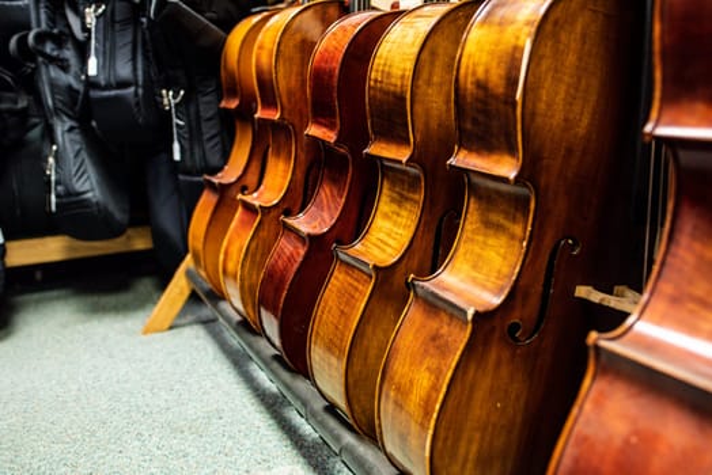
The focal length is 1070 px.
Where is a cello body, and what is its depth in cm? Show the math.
Pixel: (332, 187)
Edge pixels: (286, 358), (364, 11)
Size in pixels = √((364 - 286)² + (358 - 11)²) = 356 px
Real size ≈ 76.3 cm
Depth = focal length · real size / size in pixels = 1070 · 76.3 / 356 = 229.3 cm
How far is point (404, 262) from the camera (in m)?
2.037
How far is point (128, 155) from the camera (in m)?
3.330
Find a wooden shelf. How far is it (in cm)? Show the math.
Pixel: (74, 247)
Edge pixels: (6, 254), (151, 239)
Size in pixels = √((151 - 6)² + (254 - 239)²) = 146 px
Real size ≈ 47.0 cm
Depth = focal length · real size / size in pixels = 1070 · 47.0 / 146 = 344.5 cm
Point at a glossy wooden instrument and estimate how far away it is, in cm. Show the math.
Pixel: (239, 155)
Edge pixels: (212, 288), (256, 14)
Size in pixels = √((256 - 212)² + (288 - 14)²) = 278 px
Real size ≈ 71.9 cm
Depth = focal length · real size / size in pixels = 1070 · 71.9 / 278 = 276.7 cm
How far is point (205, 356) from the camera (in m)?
2.947
